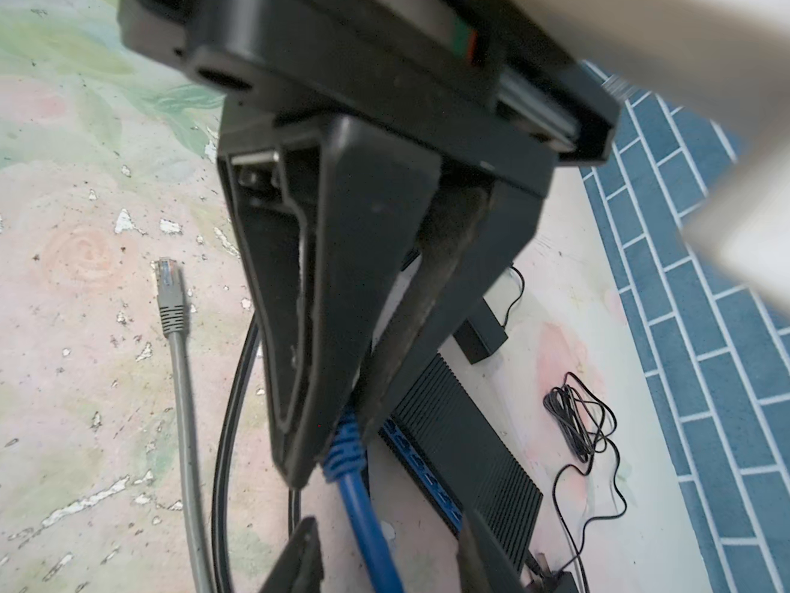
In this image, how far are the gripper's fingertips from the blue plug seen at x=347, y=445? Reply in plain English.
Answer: The distance separating the blue plug seen at x=347, y=445 from the fingertips is 2.1 centimeters.
